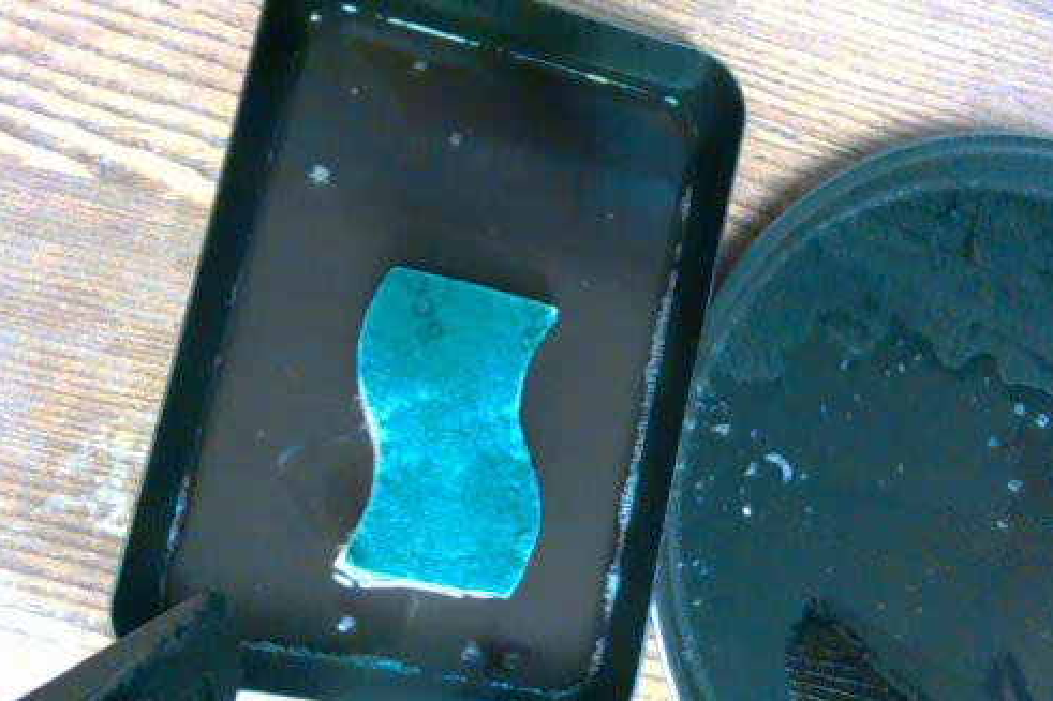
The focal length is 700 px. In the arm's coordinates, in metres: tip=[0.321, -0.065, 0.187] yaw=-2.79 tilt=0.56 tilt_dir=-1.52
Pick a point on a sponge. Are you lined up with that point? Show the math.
Sponge: pixel (447, 431)
Going straight down, the gripper lands at: (434, 508)
Gap right in the picture ≈ 0.005 m
Gap up in the picture ≈ 0.028 m
Picture right, in the arm's axes = (cos(yaw), sin(yaw)) = (cos(-2.79), sin(-2.79)) = (-0.939, -0.344)
Picture up, in the arm's axes = (-sin(yaw), cos(yaw)) = (0.344, -0.939)
Move = gap right * picture right + gap up * picture up = 0.005 * (-0.939, -0.344) + 0.028 * (0.344, -0.939) = (0.005, -0.028) m
New position = tip + move = (0.321, -0.065) + (0.005, -0.028) = (0.326, -0.093) m
Length of the move = sqrt(0.005^2 + (-0.028)^2) = 0.028 m
Lined up (within 0.02 m)? 0.028 >= 0.02, so no
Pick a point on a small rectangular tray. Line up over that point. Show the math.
Small rectangular tray: pixel (206, 322)
Going straight down, the gripper lands at: (434, 508)
Gap right in the picture ≈ -0.085 m
Gap up in the picture ≈ 0.068 m
Picture right, in the arm's axes = (cos(yaw), sin(yaw)) = (cos(-2.79), sin(-2.79)) = (-0.939, -0.344)
Picture up, in the arm's axes = (-sin(yaw), cos(yaw)) = (0.344, -0.939)
Move = gap right * picture right + gap up * picture up = -0.085 * (-0.939, -0.344) + 0.068 * (0.344, -0.939) = (0.103, -0.035) m
New position = tip + move = (0.321, -0.065) + (0.103, -0.035) = (0.424, -0.100) m
Length of the move = sqrt(0.103^2 + (-0.035)^2) = 0.109 m
Lined up before moving (within 0.02 m)? 0.109 >= 0.02, so no
